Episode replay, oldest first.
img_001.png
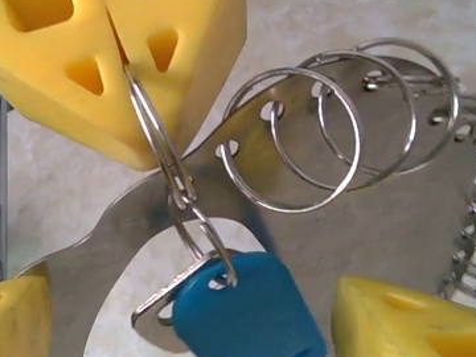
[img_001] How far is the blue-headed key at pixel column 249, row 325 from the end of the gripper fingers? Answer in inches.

0.4 inches

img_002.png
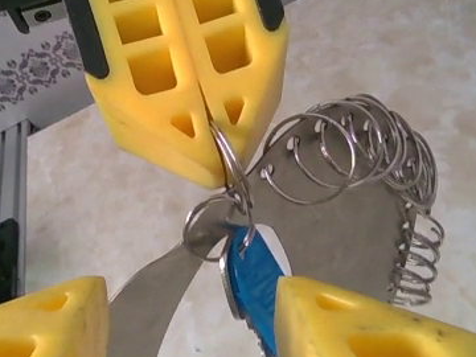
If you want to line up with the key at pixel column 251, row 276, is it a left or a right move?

right

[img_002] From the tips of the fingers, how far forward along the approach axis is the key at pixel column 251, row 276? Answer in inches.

1.2 inches

